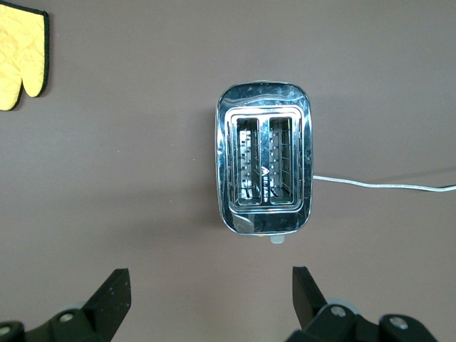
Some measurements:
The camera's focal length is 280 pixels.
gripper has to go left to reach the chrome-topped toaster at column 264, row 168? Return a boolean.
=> false
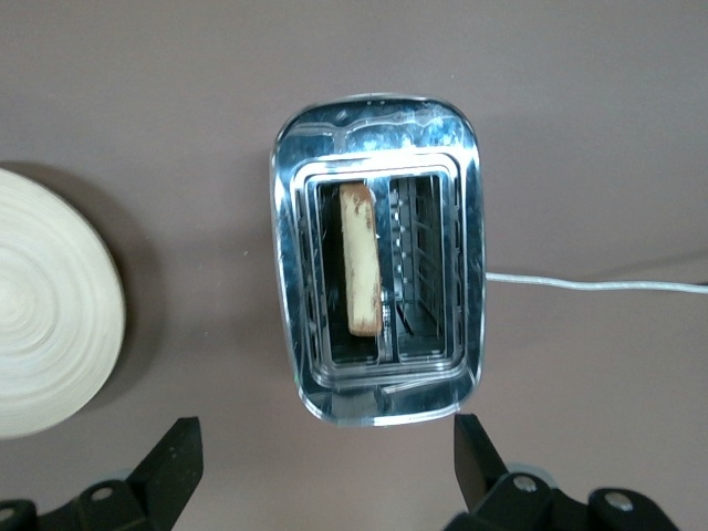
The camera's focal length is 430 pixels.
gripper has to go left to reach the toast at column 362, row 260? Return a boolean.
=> false
